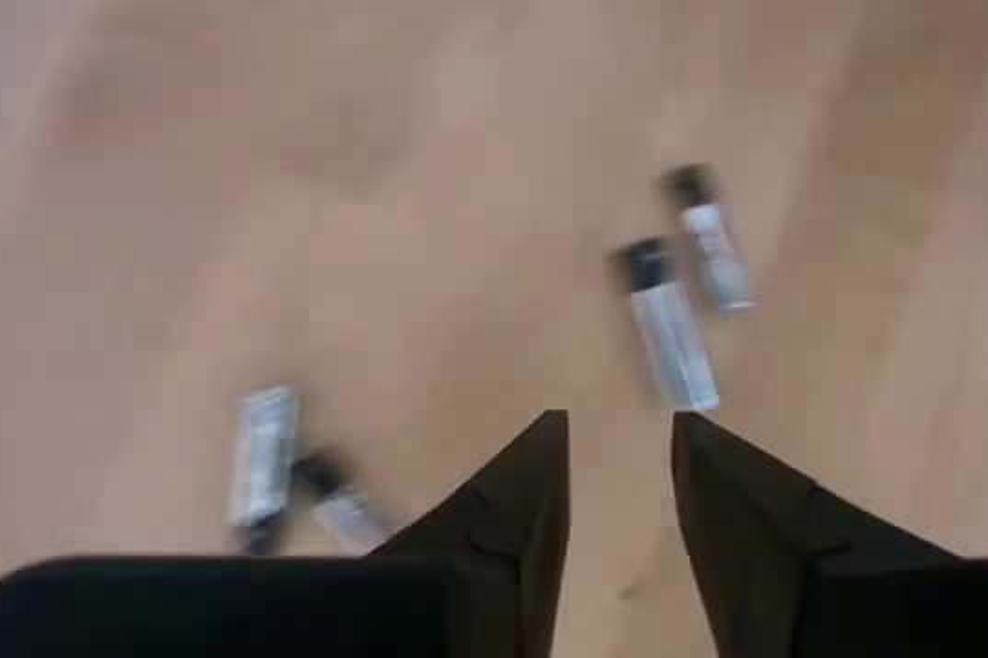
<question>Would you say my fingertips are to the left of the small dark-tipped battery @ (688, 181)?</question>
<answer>Yep</answer>
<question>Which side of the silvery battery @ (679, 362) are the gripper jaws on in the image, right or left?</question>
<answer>Left</answer>
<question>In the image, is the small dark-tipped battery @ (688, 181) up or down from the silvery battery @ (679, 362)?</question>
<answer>Up</answer>
